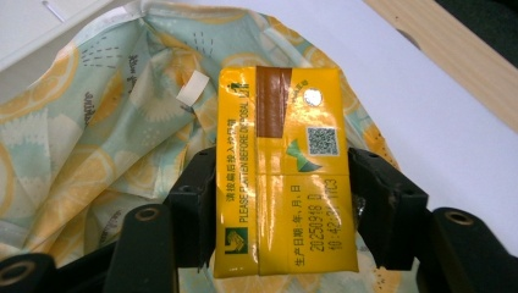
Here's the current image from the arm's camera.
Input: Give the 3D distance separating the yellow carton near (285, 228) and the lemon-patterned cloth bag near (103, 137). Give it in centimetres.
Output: Close to 10.3 cm.
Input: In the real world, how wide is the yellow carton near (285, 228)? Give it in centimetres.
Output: roughly 4.1 cm
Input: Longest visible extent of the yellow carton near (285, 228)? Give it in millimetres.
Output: Probably 65 mm.
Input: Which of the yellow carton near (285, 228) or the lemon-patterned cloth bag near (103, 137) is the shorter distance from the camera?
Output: The yellow carton is nearer the lens.
